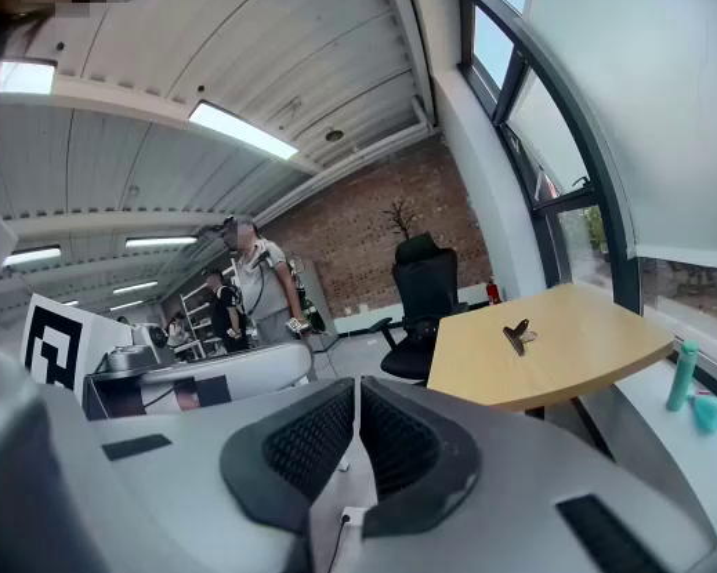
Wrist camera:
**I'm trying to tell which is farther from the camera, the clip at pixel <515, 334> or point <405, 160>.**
Point <405, 160>

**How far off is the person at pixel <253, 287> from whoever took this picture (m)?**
1.264 m

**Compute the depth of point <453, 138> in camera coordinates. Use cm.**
198.4 cm

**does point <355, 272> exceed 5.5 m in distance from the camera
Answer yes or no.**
No

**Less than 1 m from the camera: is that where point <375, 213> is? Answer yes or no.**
No

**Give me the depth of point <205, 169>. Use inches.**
82.3 in

